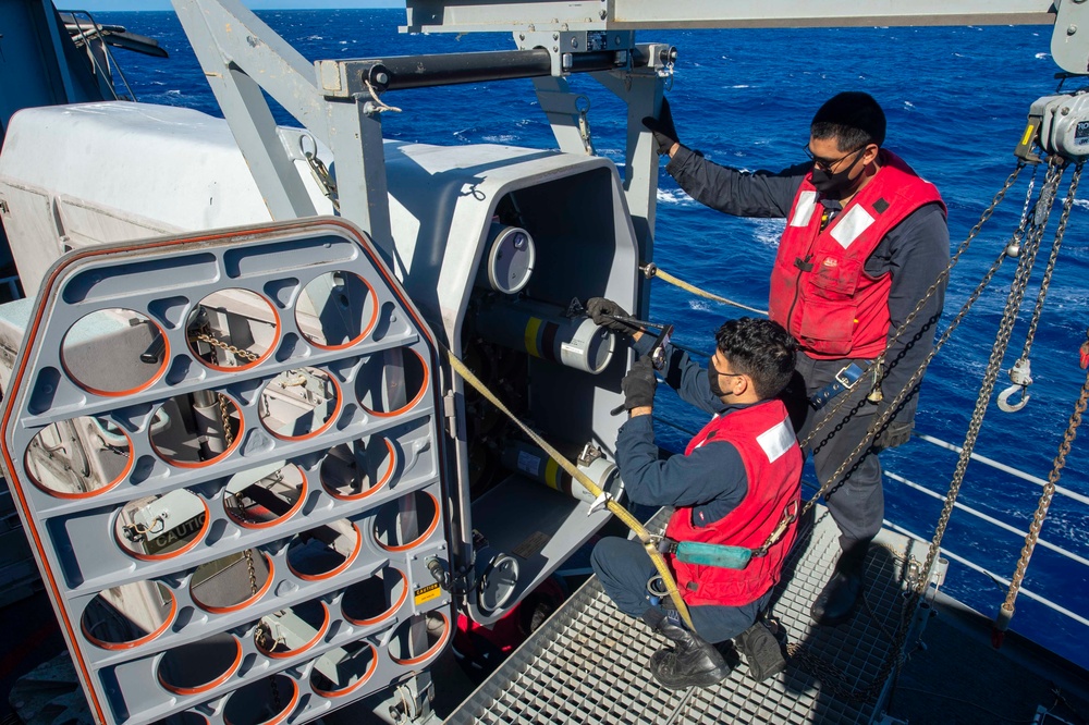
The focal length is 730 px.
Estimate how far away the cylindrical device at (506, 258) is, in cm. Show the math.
Opposite edges: (518, 227), (499, 292)
Physical size ≈ 30.5 cm
Apparent size = √((518 - 499)² + (292 - 227)²) = 68 px
Depth = focal length · physical size / apparent size = 730 · 30.5 / 68 = 327.4 cm
